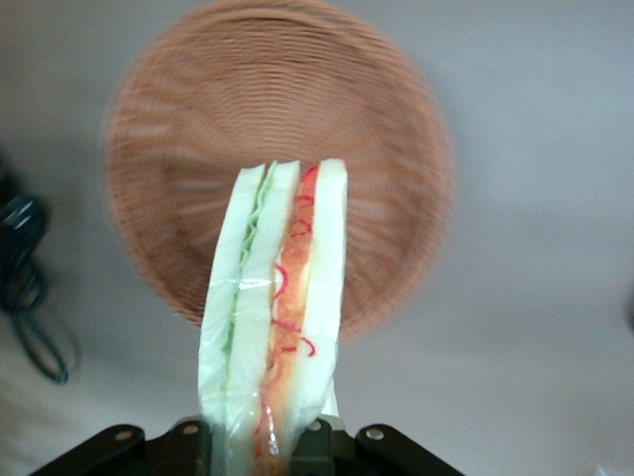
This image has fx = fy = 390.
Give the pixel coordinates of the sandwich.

(277, 307)

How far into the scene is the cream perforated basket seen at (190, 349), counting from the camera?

I don't see any cream perforated basket in this image.

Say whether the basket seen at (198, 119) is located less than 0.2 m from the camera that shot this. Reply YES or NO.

NO

